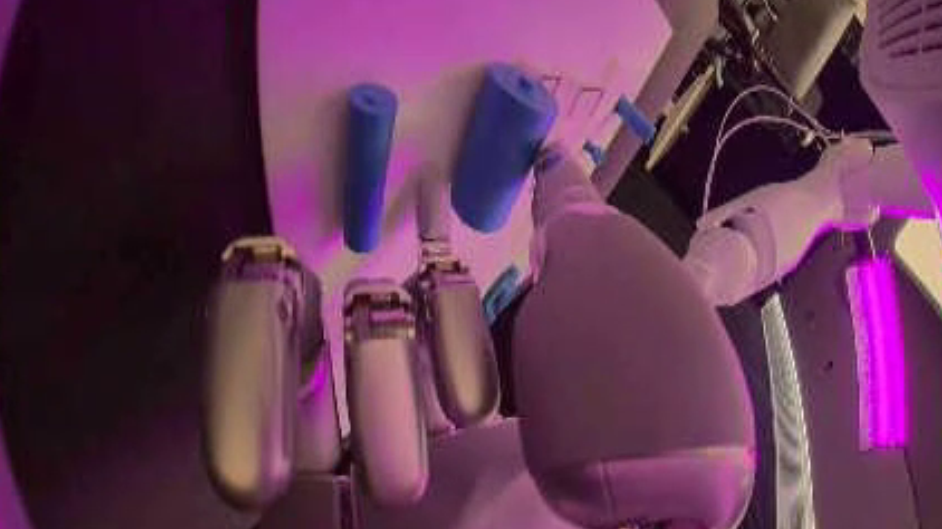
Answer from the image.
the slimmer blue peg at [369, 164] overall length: 0.05 metres
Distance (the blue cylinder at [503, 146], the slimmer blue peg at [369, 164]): 0.06 metres
